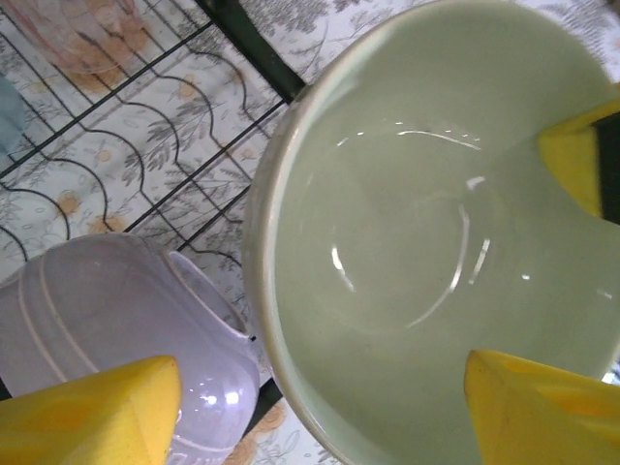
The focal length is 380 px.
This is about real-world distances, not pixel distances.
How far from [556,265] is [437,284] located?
52 mm

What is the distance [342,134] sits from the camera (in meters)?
0.152

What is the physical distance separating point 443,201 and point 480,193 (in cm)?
1.8

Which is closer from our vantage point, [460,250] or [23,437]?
[23,437]

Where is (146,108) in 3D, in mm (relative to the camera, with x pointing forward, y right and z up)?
(322, -143, 107)

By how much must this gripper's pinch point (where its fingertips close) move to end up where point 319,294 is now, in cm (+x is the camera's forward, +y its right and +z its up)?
(6.8, 0.1, 0.8)

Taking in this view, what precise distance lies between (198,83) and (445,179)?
252 mm

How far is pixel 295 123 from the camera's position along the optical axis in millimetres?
87

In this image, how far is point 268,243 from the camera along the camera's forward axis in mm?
86

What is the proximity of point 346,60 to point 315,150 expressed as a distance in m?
0.058

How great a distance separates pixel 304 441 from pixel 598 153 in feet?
0.976

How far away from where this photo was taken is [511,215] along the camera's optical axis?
0.175 metres

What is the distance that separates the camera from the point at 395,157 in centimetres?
16.4

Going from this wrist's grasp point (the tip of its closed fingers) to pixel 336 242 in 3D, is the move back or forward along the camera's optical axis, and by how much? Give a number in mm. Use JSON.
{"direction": "forward", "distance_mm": 72}

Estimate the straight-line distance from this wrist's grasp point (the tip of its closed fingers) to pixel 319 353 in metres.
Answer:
0.058

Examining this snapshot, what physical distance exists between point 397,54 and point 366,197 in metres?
0.062

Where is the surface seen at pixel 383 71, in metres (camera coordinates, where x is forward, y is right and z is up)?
(0.128, 0.024, 0.055)

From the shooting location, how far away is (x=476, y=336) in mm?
174

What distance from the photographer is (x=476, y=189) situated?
0.574ft

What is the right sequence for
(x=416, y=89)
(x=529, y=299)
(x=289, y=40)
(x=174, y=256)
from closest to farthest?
(x=416, y=89) < (x=529, y=299) < (x=174, y=256) < (x=289, y=40)

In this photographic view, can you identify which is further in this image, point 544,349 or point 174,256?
point 174,256

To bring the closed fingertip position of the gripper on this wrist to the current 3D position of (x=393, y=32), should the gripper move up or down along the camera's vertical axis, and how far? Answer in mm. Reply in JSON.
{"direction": "up", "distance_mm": 88}

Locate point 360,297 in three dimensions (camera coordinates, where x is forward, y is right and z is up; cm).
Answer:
(17.0, 2.1, -2.9)

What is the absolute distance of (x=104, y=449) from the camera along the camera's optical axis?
6.3 centimetres

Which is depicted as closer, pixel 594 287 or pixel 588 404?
pixel 588 404

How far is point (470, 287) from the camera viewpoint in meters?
0.180

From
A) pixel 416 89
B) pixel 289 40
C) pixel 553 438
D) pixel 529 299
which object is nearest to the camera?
pixel 553 438
